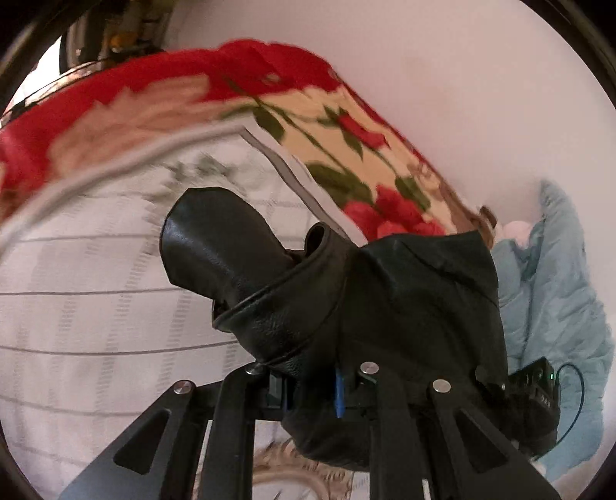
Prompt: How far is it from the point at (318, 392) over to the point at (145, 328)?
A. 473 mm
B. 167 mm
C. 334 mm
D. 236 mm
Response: B.

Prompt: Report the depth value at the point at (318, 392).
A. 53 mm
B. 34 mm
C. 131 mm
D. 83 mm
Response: D.

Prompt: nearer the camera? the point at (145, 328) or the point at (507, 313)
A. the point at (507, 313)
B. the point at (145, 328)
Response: B.

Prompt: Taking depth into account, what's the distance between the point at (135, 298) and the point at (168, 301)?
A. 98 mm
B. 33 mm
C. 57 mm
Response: B.

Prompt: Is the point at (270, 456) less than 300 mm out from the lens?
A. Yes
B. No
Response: A.

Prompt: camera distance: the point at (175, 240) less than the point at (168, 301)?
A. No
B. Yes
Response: B.

